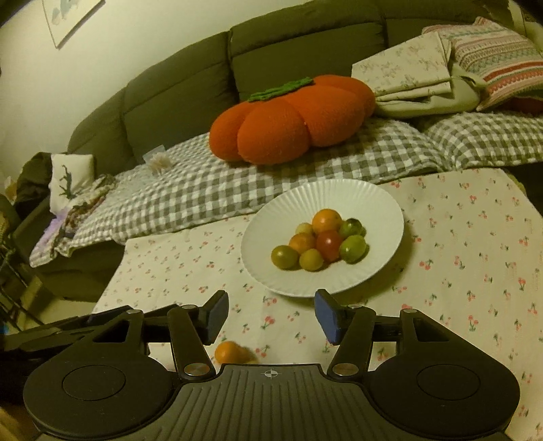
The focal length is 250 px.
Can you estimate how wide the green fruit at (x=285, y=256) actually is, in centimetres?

3.1 cm.

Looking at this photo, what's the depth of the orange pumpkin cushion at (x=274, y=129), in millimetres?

388 mm.

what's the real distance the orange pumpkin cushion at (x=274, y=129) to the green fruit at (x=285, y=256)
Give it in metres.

0.217 m.

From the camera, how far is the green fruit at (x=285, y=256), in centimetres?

29.6 cm.

